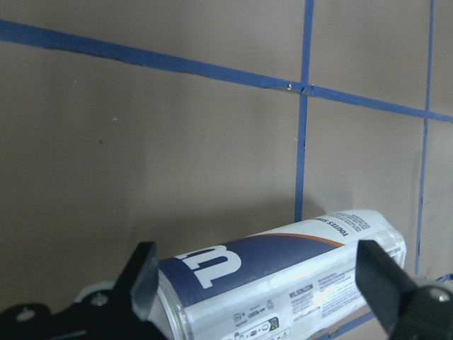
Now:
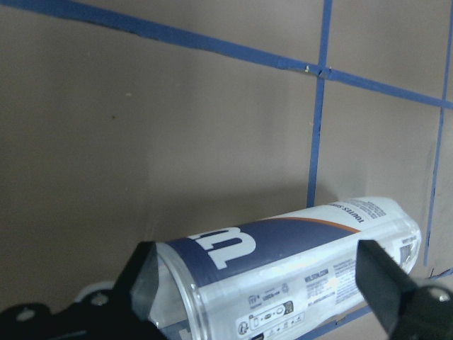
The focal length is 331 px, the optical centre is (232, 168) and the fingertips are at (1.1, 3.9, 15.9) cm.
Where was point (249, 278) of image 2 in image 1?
[234, 296]
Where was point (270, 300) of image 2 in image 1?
[255, 317]
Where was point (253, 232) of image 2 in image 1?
[239, 250]
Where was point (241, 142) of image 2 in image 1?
[227, 160]
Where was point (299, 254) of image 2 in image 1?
[283, 270]
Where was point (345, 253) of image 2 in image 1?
[330, 268]
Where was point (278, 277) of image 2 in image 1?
[263, 293]
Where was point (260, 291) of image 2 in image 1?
[245, 308]
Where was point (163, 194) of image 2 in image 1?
[151, 214]
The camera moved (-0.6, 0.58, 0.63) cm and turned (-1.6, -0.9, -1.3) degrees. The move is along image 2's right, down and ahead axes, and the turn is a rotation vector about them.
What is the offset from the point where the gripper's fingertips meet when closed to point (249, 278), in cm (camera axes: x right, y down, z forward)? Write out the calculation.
Same point in image 1: (234, 296)
Lens distortion: small
With the camera's turn undone = (234, 296) rotated by (1.6, 0.9, 1.3) degrees = (236, 286)
Shift in x = 236 − 249 = -13 px
Pixels from centre = 236 − 232 = 4 px
Depth = (focal length × move right − pixels from centre × move ahead) ÷ shift = (331 × (-0.6) − 4 × 0.63) ÷ (-13) = (-198.6 − 2.52) ÷ (-13) = -201.12 ÷ (-13) = 15.5 cm
Right of the camera = (x − centre x) × depth ÷ focal length = (249 − 232) × 15.5 ÷ 331 = 0.8 cm
Down from the camera = (y − centre y) × depth ÷ focal length = (278 − 168) × 15.5 ÷ 331 = 5.2 cm
Offset = (right, down, depth) − fingertips = (0.8, 5.2, 15.5) − (1.1, 3.9, 15.9) = (-0.3, 1.3, -0.4) cm
Between the fingers? maybe
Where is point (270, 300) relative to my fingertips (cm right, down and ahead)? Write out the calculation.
Same point in image 1: (255, 317)
Lens distortion: small, but the parallax is too slight for a reliable depth
Depth by eye ≈ 16.2 cm
Right of the camera = (x − centre x) × depth ÷ focal length = (270 − 232) × 16.2 ÷ 331 = 1.9 cm
Down from the camera = (y − centre y) × depth ÷ focal length = (300 − 168) × 16.2 ÷ 331 = 6.5 cm
Offset = (right, down, depth) − fingertips = (1.9, 6.5, 16.2) − (1.1, 3.9, 15.9) = (0.8, 2.6, 0.3) cm
Between the fingers? no
